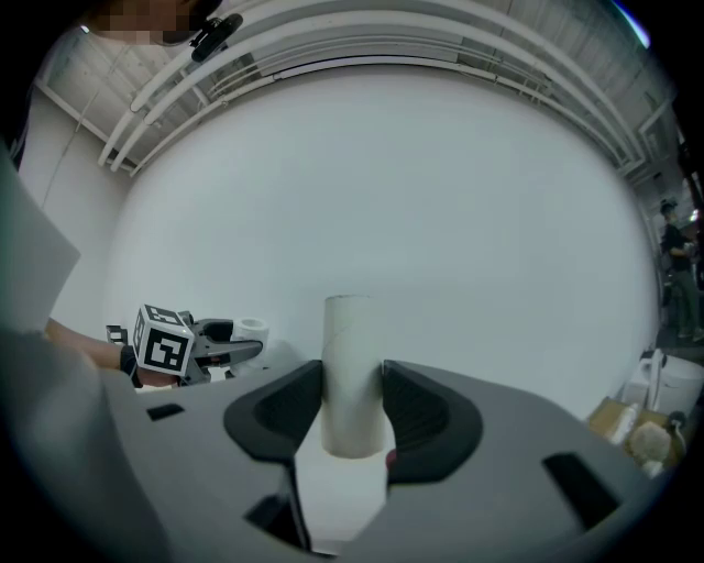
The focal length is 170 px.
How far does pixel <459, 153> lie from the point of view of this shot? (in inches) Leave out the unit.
15.5
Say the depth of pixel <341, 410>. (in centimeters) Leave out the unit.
8.8
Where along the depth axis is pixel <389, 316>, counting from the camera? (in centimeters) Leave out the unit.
33.1
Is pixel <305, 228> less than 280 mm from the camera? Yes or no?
no
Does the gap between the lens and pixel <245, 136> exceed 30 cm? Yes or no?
yes
